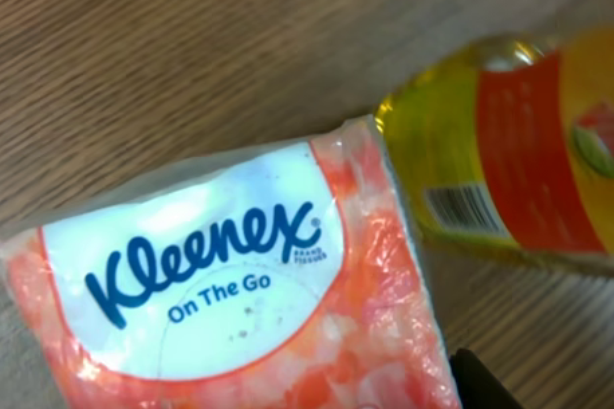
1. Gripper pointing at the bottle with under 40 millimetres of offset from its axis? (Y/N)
N
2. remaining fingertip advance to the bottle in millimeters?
10
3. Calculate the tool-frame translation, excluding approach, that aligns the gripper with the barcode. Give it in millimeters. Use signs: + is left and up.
-46, +25
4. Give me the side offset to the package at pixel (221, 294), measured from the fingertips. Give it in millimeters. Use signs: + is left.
+9
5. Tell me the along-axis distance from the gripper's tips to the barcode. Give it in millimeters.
39
